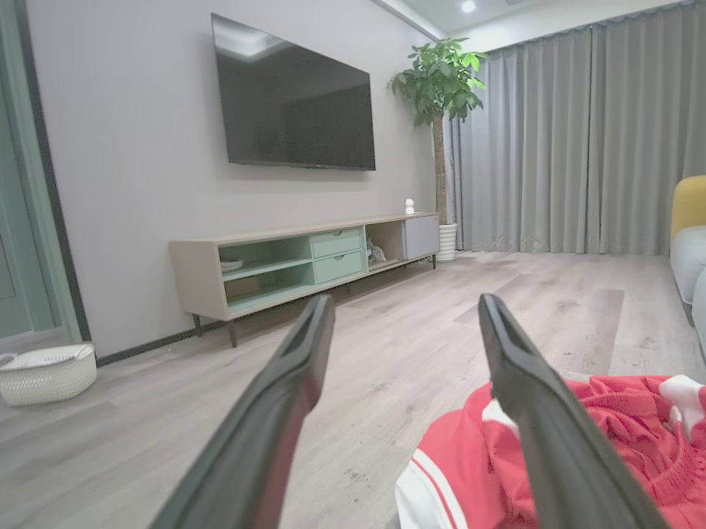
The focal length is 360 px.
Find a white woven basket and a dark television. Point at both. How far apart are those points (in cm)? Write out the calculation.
White woven basket: at (45, 374), depth ≈ 123.1 cm
Dark television: at (296, 102), depth ≈ 217.0 cm
Gap across the image ≈ 156.0 cm
Depth gap = 217.0 − 123.1 = 93.9 cm
Total distance = √(gap across the image² + depth gap²) = √(156.0² + 93.9²) = 182.1 cm
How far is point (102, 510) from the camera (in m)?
0.77
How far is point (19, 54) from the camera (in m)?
1.22
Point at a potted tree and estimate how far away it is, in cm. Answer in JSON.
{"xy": [440, 81], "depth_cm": 306.6}
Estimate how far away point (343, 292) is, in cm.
261.8
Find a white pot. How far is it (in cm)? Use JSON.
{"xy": [446, 242], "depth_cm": 349.2}
